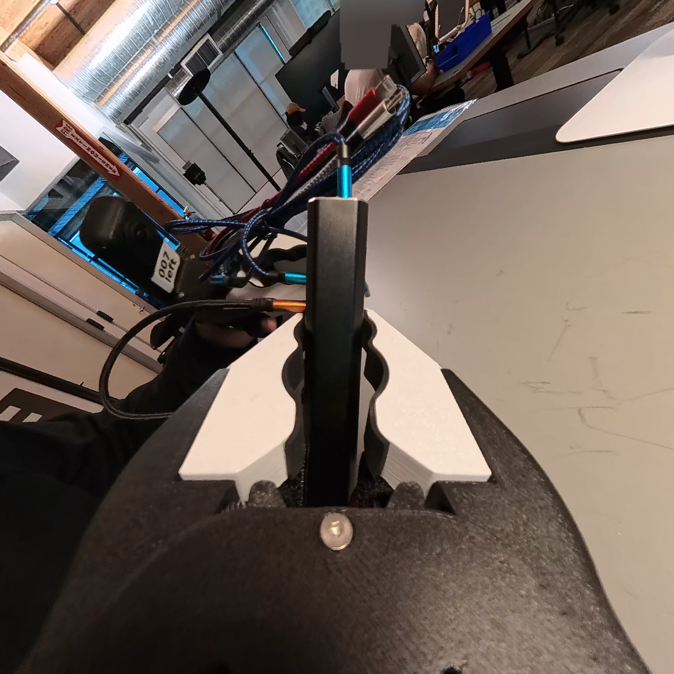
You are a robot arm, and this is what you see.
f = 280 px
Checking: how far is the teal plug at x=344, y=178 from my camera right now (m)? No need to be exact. 0.12 m
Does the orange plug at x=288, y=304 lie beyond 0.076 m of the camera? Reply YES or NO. YES
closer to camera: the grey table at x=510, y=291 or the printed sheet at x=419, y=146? The grey table
